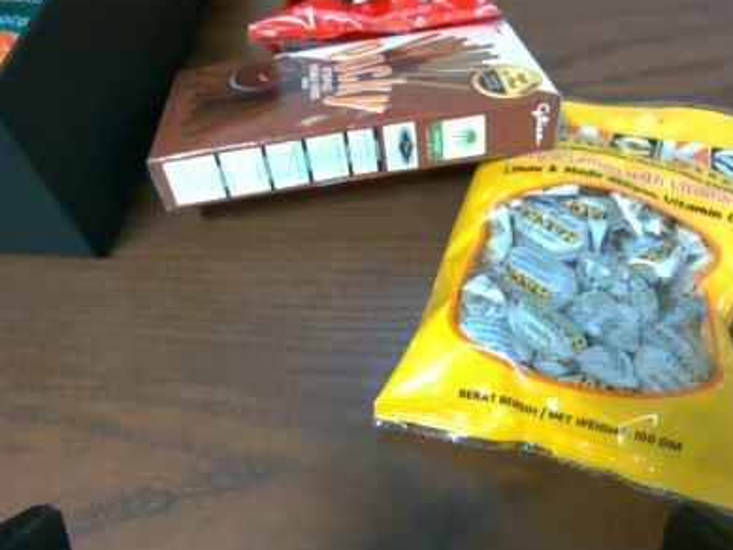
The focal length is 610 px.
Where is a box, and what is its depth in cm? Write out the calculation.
Location: (351, 112)
Endpoints: (155, 144), (548, 79)
Span in pixels = √((548 - 155)² + (144 - 79)²) = 398 px
True span ≈ 14.3 cm
Depth = focal length × true span / span in pixels = 610 × 14.3 / 398 = 21.9 cm
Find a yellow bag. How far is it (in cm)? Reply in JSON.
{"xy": [573, 364], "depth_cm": 17.7}
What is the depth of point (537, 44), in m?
0.293
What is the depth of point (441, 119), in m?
0.213
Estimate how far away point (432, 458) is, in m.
0.193
